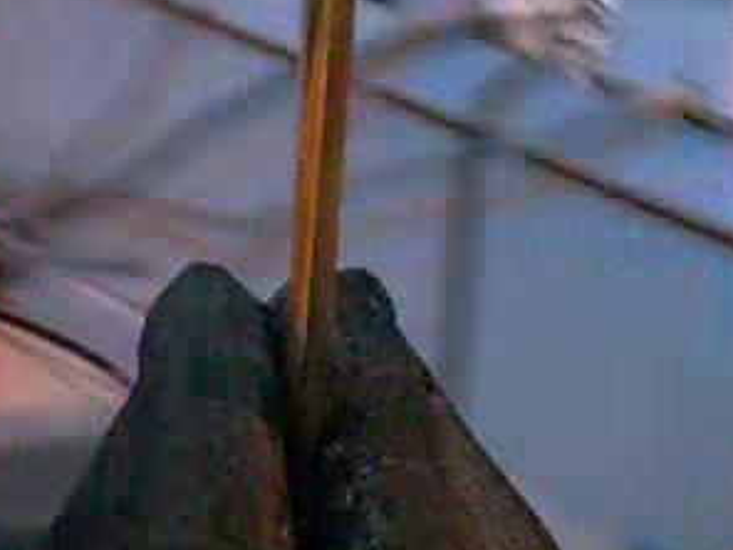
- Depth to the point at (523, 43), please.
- 46.3 centimetres.
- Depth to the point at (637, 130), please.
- 43.1 centimetres.
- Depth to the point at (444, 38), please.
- 45.7 centimetres.
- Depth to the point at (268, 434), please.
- 6.9 centimetres.
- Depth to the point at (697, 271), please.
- 43.0 centimetres.
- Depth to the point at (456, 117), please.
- 45.5 centimetres.
